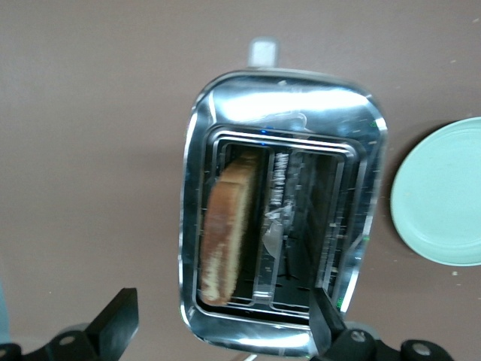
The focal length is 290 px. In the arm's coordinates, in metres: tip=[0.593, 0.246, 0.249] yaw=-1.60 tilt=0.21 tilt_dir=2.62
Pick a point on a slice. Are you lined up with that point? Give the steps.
Slice: pixel (226, 223)
Going straight down, the gripper lands at: (233, 259)
Offset right in the picture ≈ -0.003 m
Offset up in the picture ≈ 0.029 m
Picture right, in the arm's axes = (cos(yaw), sin(yaw)) = (cos(-1.60), sin(-1.60)) = (-0.029, -1.000)
Picture up, in the arm's axes = (-sin(yaw), cos(yaw)) = (1.000, -0.029)
Move = offset right × picture right + offset up × picture up = -0.003 × (-0.029, -1.000) + 0.029 × (1.000, -0.029) = (0.029, 0.002) m
Goal = tip + move = (0.593, 0.246) + (0.029, 0.002) = (0.622, 0.248) m
Distance to move = √(0.029² + 0.002²) = 0.029 m
Lined up (within 0.02 m)? 0.029 ≥ 0.02, so no
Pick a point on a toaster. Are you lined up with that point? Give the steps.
Toaster: pixel (314, 129)
Going straight down, the gripper lands at: (233, 259)
Offset right in the picture ≈ 0.057 m
Offset up in the picture ≈ 0.084 m
Picture right, in the arm's axes = (cos(yaw), sin(yaw)) = (cos(-1.60), sin(-1.60)) = (-0.029, -1.000)
Picture up, in the arm's axes = (-sin(yaw), cos(yaw)) = (1.000, -0.029)
Move = offset right × picture right + offset up × picture up = 0.057 × (-0.029, -1.000) + 0.084 × (1.000, -0.029) = (0.082, -0.059) m
Goal = tip + move = (0.593, 0.246) + (0.082, -0.059) = (0.675, 0.187) m
Distance to move = √(0.082² + (-0.059)²) = 0.101 m
Lined up (within 0.02 m)? 0.101 ≥ 0.02, so no
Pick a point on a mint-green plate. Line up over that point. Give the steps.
Mint-green plate: pixel (437, 188)
Going straight down, the gripper lands at: (233, 259)
Offset right in the picture ≈ 0.246 m
Offset up in the picture ≈ -0.012 m, after correcting for the viewing angle (in raw pixels, the point is above the landing spot)
Picture right, in the arm's axes = (cos(yaw), sin(yaw)) = (cos(-1.60), sin(-1.60)) = (-0.029, -1.000)
Picture up, in the arm's axes = (-sin(yaw), cos(yaw)) = (1.000, -0.029)
Move = offset right × picture right + offset up × picture up = 0.246 × (-0.029, -1.000) + (-0.012) × (1.000, -0.029) = (-0.019, -0.246) m
Goal = tip + move = (0.593, 0.246) + (-0.019, -0.246) = (0.574, 0.000) m
Distance to move = √((-0.019)² + (-0.246)²) = 0.247 m
Lined up before the move (within 0.02 m)? 0.247 ≥ 0.02, so no
